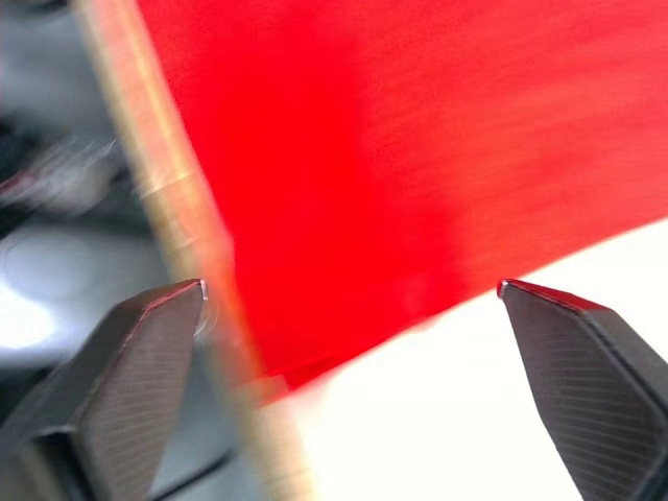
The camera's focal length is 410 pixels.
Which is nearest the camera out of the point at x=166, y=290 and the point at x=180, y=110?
point at x=166, y=290
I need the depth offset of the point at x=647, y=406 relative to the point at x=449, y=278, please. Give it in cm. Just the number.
-8
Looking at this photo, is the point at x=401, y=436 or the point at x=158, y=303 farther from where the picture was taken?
point at x=401, y=436
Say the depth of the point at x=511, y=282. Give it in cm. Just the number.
10
